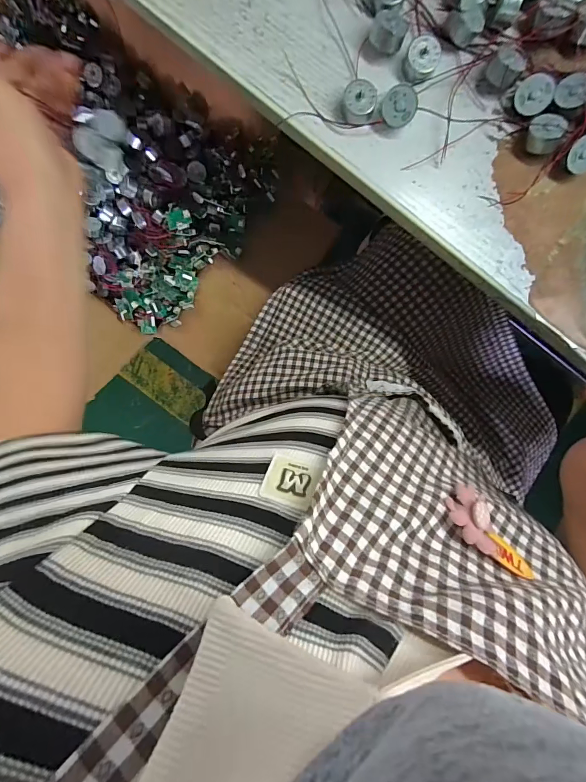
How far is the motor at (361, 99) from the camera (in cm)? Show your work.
Endpoints: (358, 78), (358, 125)
True size: about 3.3 cm
Apparent size = 125 - 78 = 47 px
Focal length: about 370 px
Distance from the camera = focal length * true size / apparent size = 370 * 3.3 / 47 = 26.0 cm
